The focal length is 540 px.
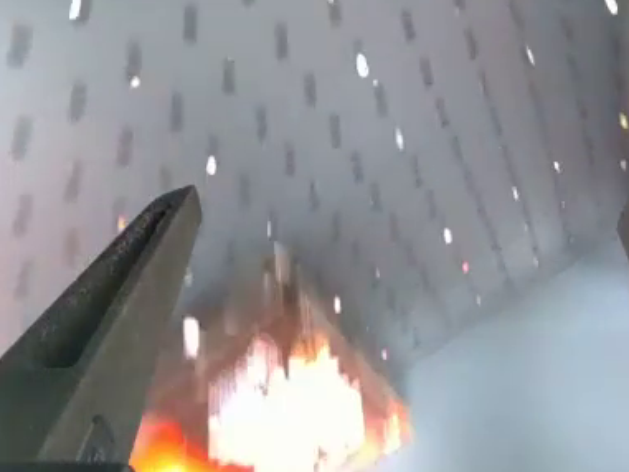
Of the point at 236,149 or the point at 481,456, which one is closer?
the point at 236,149

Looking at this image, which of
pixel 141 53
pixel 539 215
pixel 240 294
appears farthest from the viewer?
pixel 539 215

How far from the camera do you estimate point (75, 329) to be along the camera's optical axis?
0.090m

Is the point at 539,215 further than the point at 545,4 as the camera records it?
Yes

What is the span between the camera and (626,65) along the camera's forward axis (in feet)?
0.970

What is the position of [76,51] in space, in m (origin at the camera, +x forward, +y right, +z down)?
(0.207, -0.086, -0.067)

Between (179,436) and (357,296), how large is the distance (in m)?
0.123

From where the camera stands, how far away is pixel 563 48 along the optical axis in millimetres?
274

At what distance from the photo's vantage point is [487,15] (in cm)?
25.0

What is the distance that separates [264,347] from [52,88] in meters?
0.138

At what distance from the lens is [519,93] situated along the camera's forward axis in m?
0.281

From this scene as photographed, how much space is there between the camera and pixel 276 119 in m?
0.247

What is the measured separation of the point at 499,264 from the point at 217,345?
196mm

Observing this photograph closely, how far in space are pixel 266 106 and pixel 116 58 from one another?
2.44 inches

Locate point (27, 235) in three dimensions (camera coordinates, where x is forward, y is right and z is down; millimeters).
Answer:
(241, -120, 0)

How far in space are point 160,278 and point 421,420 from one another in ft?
0.920

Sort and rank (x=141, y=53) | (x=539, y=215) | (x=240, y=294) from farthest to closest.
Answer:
(x=539, y=215) → (x=240, y=294) → (x=141, y=53)

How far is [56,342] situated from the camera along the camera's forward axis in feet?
0.285

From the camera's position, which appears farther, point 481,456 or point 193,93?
point 481,456

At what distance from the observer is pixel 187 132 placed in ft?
0.782

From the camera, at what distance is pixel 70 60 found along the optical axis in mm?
208

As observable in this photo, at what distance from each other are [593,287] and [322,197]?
20.1 centimetres

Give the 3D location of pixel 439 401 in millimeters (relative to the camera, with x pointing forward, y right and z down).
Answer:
(347, 82, 109)
